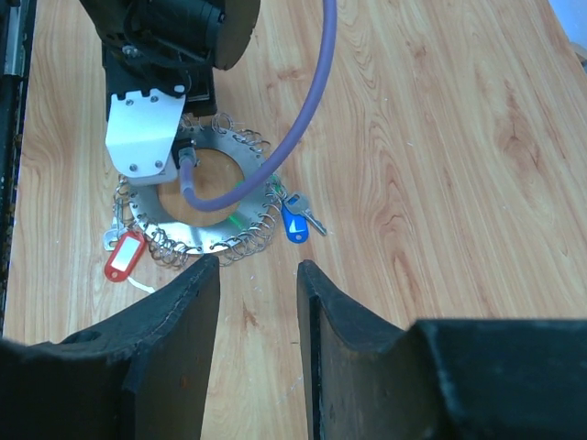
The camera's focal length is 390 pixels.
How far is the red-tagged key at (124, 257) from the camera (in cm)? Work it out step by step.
True size ≈ 4.8 cm
Opposite edges: (112, 281), (138, 232)
Apparent size = √((138 − 112)² + (281 − 232)²) = 55 px
Distance = focal length × true size ÷ apparent size = 390 × 4.8 ÷ 55 = 34.0 cm
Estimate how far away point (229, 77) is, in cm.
44.9
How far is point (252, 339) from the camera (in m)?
0.346
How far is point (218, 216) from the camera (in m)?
0.381
